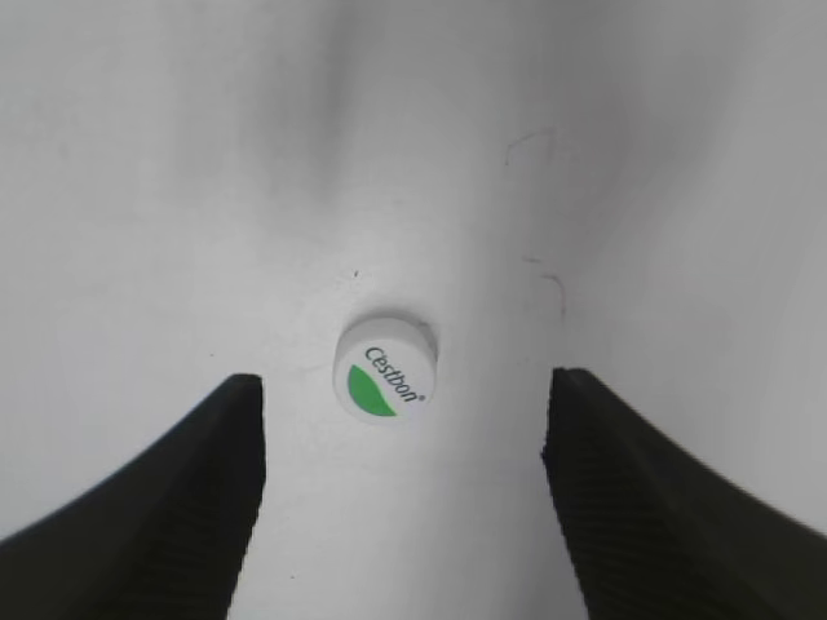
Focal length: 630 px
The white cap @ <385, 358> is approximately 2.9 cm in width.
